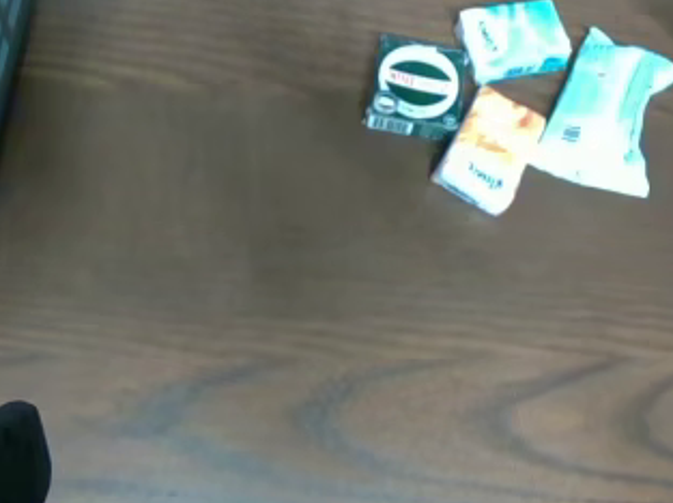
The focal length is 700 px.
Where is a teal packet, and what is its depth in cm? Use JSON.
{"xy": [424, 69], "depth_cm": 48.3}
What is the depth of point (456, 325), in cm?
45.0
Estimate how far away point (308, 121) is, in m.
0.48
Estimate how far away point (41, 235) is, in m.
0.43
